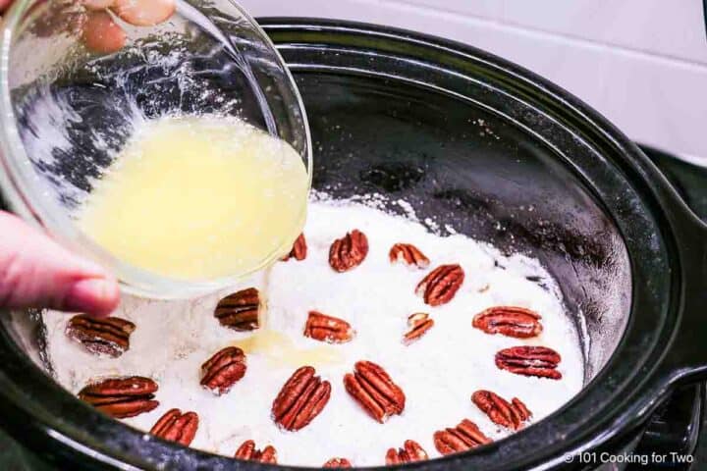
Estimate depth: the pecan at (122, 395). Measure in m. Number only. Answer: 0.564
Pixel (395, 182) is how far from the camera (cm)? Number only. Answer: 67.5
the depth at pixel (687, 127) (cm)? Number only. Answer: 73.5
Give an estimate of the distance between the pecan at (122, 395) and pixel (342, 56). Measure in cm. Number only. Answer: 19.2
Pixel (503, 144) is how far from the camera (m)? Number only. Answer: 0.631
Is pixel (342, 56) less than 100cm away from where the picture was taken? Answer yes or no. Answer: yes
